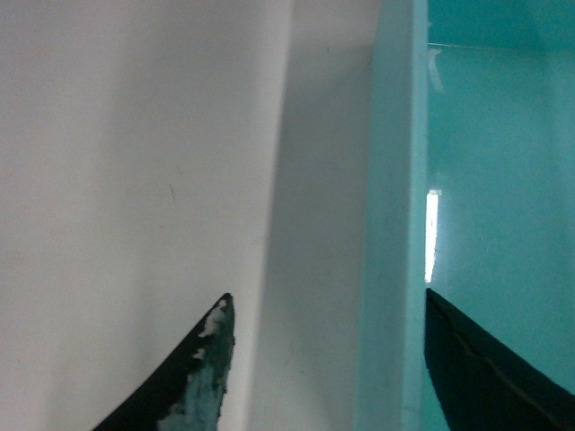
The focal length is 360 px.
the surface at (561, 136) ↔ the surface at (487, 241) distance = 68 mm.
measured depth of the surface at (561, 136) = 176 mm.
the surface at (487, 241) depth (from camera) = 163 mm.
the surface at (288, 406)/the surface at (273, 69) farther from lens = The surface at (273, 69).
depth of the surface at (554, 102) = 179 mm.
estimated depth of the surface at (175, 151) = 173 mm.
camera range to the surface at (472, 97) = 179 mm.
